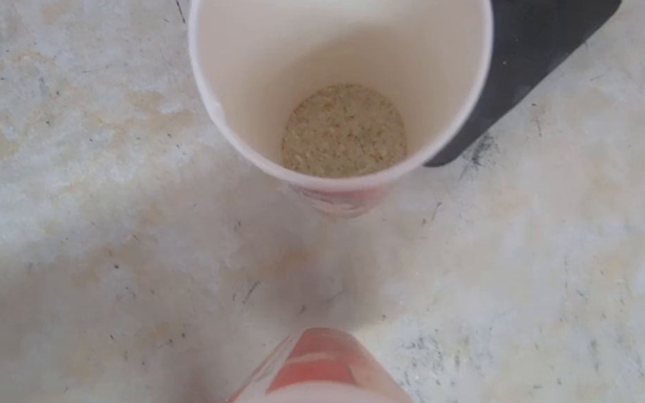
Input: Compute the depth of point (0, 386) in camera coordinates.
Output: ~29.8 cm
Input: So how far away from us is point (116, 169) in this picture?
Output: ~32.1 cm
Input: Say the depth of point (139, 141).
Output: ~32.4 cm
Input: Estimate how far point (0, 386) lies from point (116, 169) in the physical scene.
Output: ~15.6 cm
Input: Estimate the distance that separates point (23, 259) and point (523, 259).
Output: ~33.1 cm
